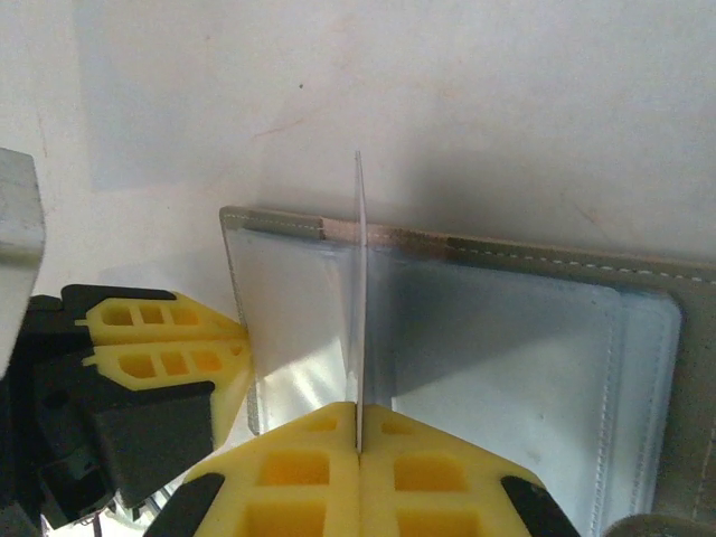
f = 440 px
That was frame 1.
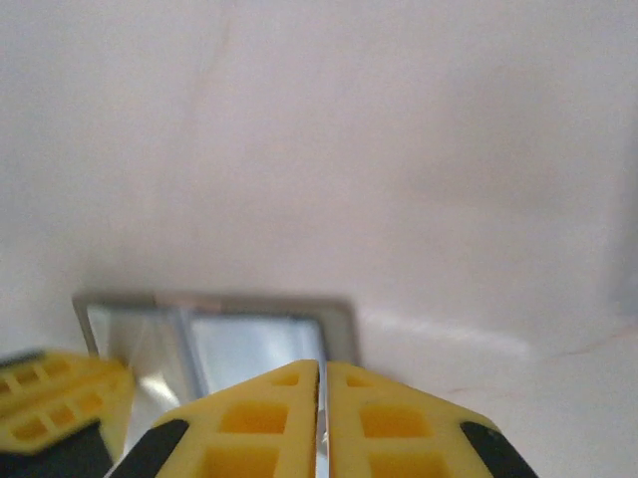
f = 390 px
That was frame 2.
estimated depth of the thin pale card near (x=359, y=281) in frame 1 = 5.1in.
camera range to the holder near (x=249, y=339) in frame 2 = 7.0in.
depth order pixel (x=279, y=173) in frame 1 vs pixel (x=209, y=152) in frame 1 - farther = Pixel (x=209, y=152) in frame 1.
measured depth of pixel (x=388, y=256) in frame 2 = 5.6in.
